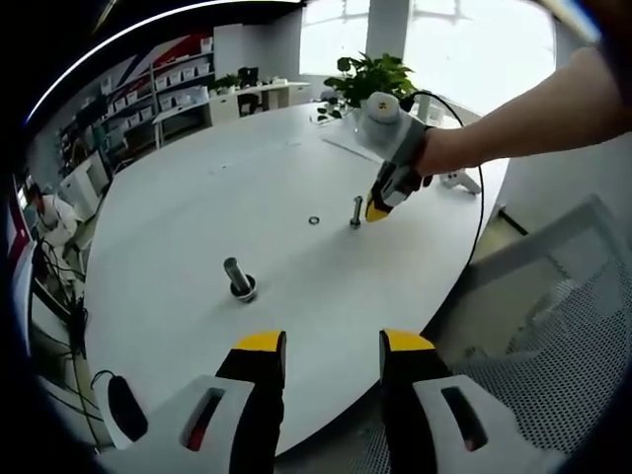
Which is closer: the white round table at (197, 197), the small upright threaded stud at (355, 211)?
That's the small upright threaded stud.

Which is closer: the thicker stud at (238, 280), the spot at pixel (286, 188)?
That's the thicker stud at (238, 280).

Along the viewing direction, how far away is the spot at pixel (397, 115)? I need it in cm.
Depth: 18.8 cm.

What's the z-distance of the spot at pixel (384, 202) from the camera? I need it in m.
Around 0.293 m.

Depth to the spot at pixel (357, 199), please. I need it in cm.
About 33.6 cm from the camera.

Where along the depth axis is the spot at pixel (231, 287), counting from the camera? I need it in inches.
I'd say 9.8 in.

